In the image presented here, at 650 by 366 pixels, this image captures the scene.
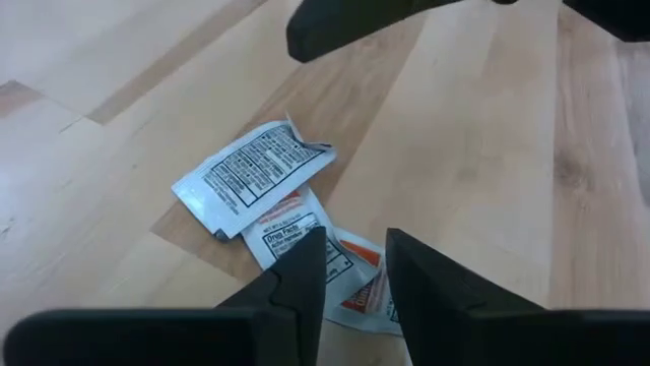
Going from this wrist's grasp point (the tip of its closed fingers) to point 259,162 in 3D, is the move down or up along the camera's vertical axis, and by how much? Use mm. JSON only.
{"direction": "up", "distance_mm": 26}

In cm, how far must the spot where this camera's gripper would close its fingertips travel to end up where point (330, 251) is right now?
1.0

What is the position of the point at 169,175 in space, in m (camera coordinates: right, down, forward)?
(-0.055, -0.003, 0.117)

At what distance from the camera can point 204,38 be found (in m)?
0.16

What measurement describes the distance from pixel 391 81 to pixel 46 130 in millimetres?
148

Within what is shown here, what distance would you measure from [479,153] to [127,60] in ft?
0.54

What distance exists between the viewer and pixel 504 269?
120 millimetres

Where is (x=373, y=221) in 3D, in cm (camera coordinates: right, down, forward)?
(1.7, 1.4, 12.2)

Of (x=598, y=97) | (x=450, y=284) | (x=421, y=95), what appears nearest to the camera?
(x=450, y=284)

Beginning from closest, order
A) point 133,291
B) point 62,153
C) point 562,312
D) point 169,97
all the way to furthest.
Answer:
point 562,312, point 133,291, point 62,153, point 169,97

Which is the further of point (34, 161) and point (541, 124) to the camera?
point (541, 124)

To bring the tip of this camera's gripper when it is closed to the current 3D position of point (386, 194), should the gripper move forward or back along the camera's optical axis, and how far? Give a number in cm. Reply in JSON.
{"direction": "forward", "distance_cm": 2.0}

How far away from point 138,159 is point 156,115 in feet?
0.07

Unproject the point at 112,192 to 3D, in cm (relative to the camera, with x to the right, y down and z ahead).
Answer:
(-7.1, 0.3, 11.0)

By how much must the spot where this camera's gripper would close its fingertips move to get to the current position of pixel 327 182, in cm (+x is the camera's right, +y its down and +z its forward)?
(-1.0, -1.9, 1.8)

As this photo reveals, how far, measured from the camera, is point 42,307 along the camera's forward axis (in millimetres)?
88

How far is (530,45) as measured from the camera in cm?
22.0

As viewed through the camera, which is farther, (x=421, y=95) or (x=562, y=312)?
(x=421, y=95)

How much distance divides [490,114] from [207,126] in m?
0.14

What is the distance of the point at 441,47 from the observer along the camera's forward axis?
198mm

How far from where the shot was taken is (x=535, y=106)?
0.18 m

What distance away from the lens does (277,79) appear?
0.15 metres

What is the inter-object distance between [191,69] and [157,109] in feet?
0.09

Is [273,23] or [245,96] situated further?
[273,23]

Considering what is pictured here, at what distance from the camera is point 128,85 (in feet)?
0.45

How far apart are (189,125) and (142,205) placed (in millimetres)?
38

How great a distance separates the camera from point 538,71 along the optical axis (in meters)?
0.20
